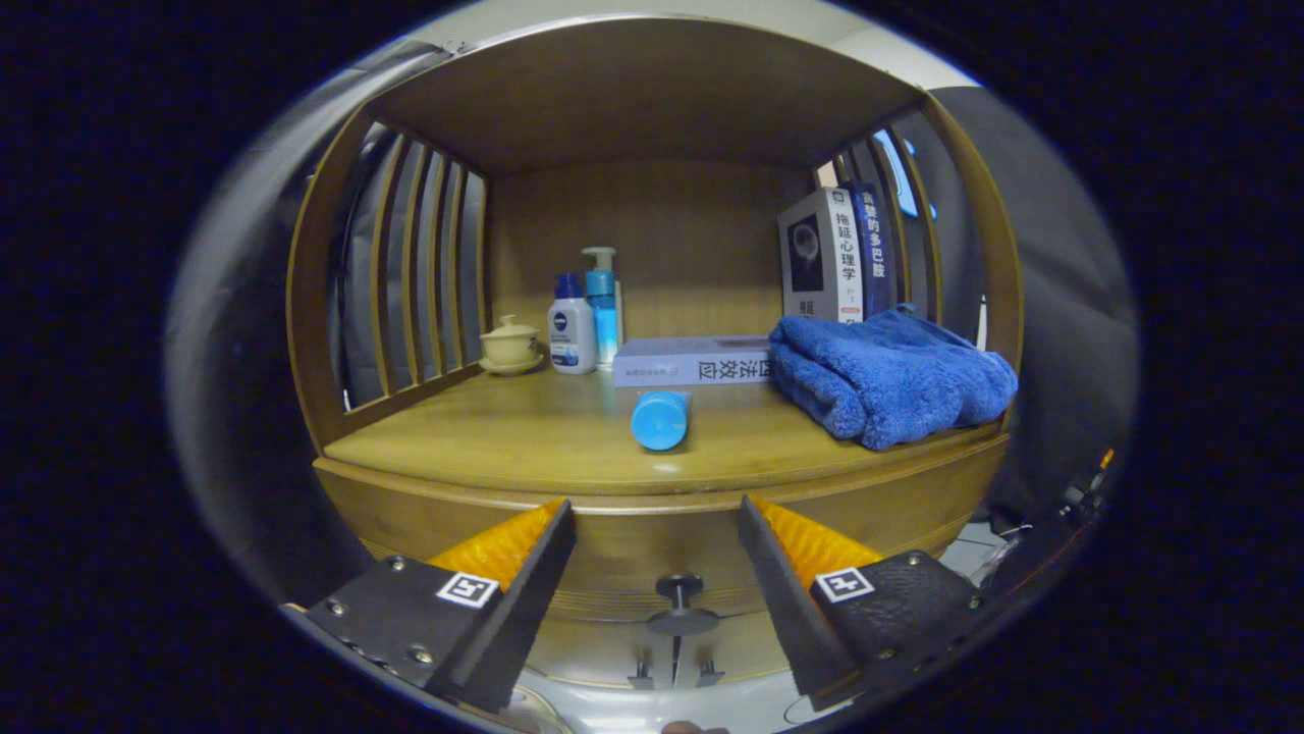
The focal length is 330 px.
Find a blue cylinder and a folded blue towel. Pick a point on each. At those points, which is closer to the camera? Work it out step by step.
Blue cylinder: pixel (660, 420), depth ≈ 17.7 cm
Folded blue towel: pixel (886, 379), depth ≈ 15.4 cm
Comparison: 15.4 < 17.7
Answer: folded blue towel
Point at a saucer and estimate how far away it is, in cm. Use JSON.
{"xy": [511, 369], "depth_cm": 39.2}
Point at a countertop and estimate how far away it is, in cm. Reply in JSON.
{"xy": [509, 438], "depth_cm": 20.7}
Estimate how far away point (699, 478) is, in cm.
15.6
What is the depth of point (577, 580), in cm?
14.6
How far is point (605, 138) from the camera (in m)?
0.329
